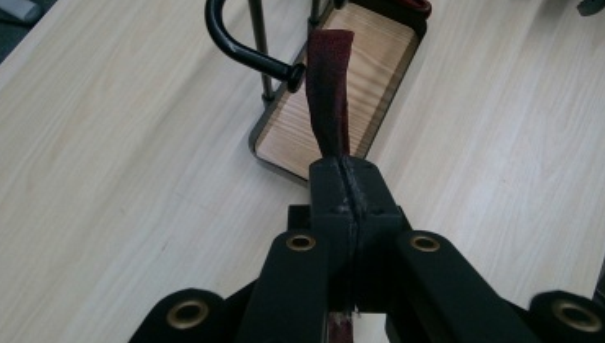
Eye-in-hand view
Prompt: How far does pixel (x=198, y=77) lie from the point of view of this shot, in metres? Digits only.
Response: 0.361

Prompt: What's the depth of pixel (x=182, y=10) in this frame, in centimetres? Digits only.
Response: 38.3

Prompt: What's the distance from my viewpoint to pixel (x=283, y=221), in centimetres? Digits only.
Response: 31.9

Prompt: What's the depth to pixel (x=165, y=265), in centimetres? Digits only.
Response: 31.2

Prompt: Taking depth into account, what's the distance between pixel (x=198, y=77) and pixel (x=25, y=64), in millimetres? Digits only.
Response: 184

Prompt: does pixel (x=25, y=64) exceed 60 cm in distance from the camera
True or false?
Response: False

